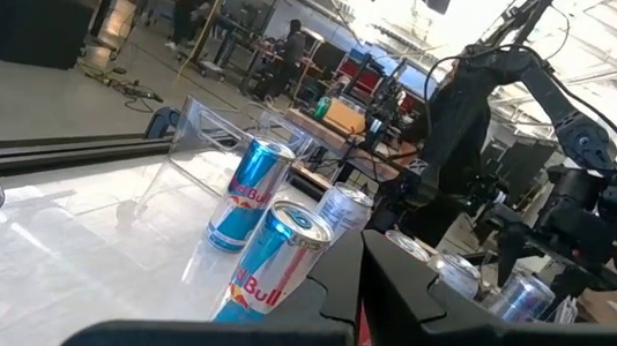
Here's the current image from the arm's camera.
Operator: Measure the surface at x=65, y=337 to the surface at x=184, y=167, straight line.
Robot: about 34.5 cm
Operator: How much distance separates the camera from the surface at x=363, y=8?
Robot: about 402.5 cm
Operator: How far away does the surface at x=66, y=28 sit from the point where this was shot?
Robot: about 322.9 cm
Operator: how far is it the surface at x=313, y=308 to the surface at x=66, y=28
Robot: about 394.1 cm
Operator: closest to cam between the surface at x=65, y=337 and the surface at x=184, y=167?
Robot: the surface at x=65, y=337
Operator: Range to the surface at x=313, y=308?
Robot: about 6.1 cm
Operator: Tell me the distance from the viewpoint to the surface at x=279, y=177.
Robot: about 44.9 cm
